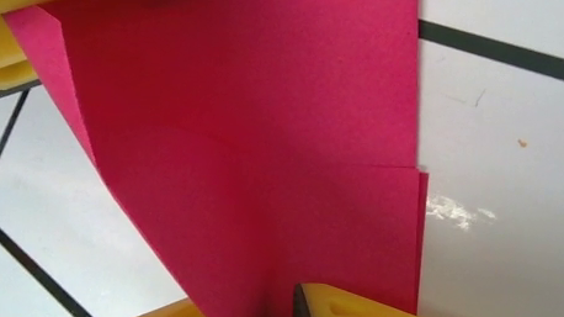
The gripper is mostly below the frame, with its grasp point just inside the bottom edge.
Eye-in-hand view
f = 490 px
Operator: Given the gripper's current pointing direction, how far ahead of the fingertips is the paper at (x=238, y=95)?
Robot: Approx. 3.4 centimetres
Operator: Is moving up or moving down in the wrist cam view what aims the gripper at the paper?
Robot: Up
